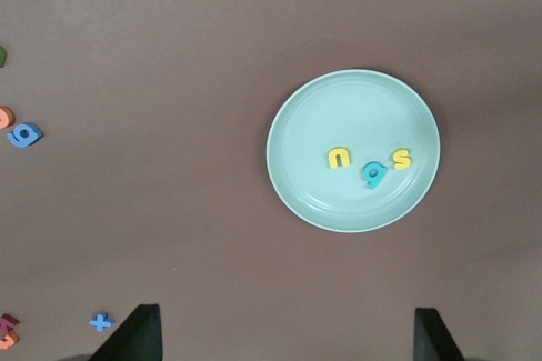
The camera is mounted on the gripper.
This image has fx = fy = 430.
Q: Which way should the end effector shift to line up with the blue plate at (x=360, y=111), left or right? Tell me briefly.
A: Easy: right.
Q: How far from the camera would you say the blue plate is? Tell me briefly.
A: Looks like 49.2 centimeters.
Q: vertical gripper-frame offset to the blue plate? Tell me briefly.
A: Go 7.7 centimeters up.
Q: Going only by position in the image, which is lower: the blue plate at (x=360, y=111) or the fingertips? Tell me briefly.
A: In the image, the fingertips appear lower than the blue plate at (x=360, y=111).
